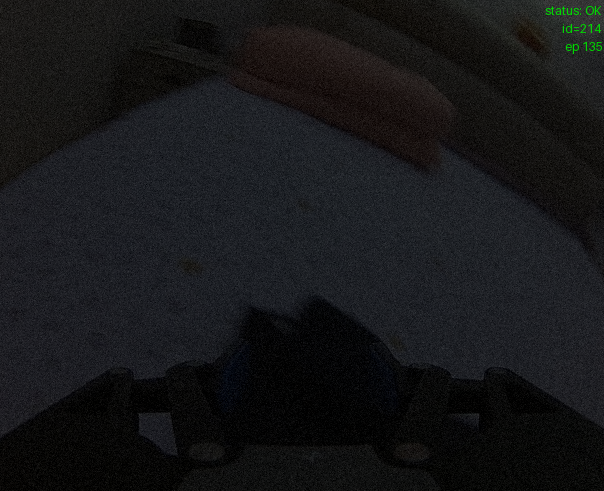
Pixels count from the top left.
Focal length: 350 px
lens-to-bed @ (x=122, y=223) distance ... 0.333 m
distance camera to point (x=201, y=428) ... 0.066 m
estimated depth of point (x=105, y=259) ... 0.291 m
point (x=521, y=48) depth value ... 1.159 m
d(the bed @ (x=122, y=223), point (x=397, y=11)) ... 1.374 m
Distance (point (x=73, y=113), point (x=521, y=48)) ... 1.927 m
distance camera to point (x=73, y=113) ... 1.135 m
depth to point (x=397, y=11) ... 1.168 m
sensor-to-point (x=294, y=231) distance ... 0.440 m
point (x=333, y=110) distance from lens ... 0.851 m
